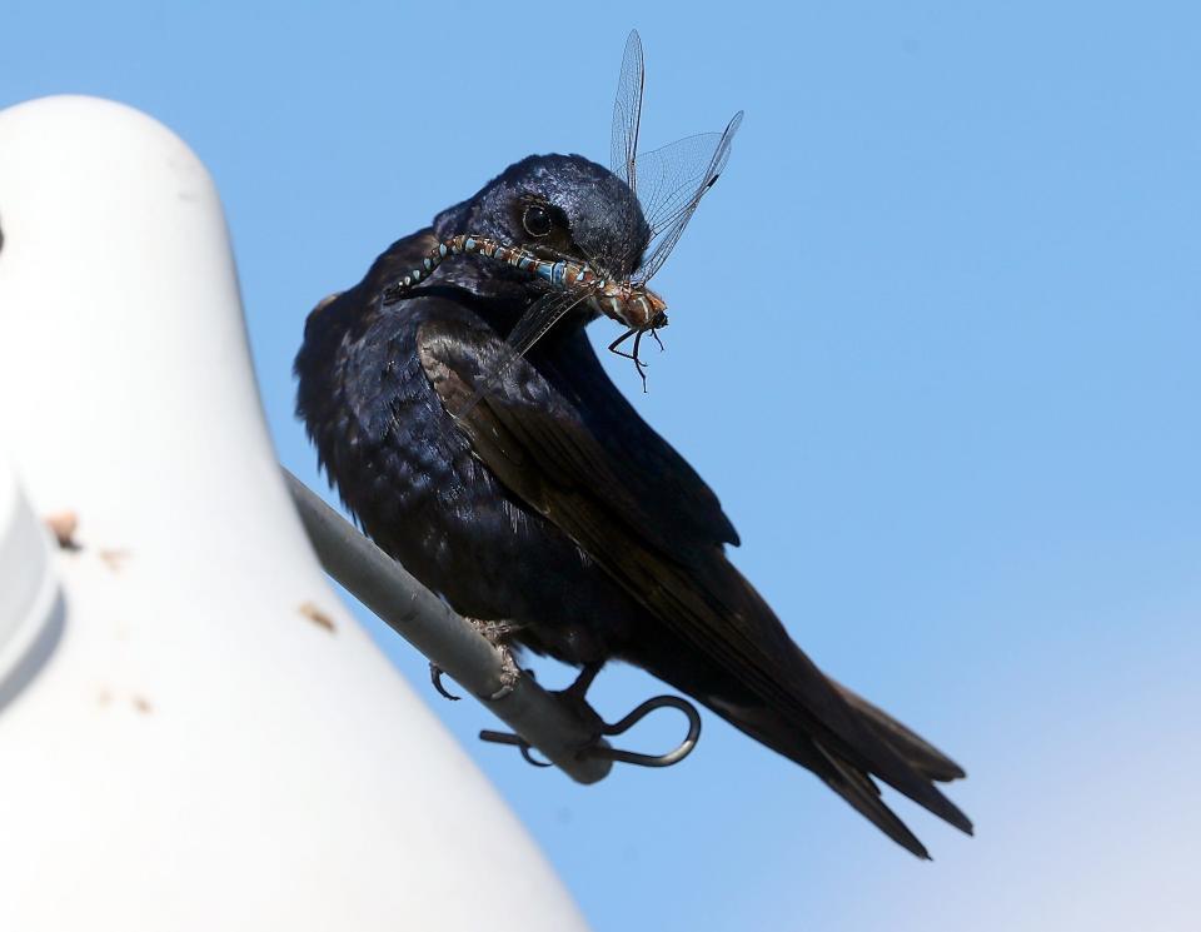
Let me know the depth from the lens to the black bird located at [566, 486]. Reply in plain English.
Estimated at 65.6 centimetres.

